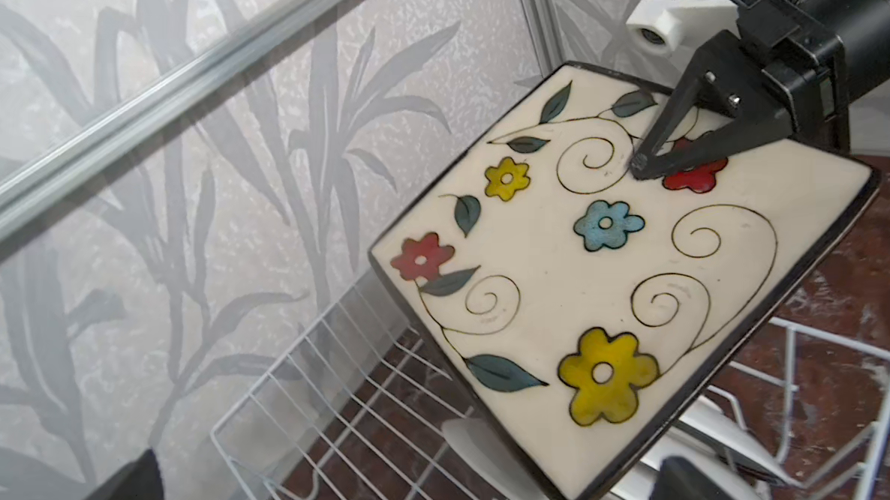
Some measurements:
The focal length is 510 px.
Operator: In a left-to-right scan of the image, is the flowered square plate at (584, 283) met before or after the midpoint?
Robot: after
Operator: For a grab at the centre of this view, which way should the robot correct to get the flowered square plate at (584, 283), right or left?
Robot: right
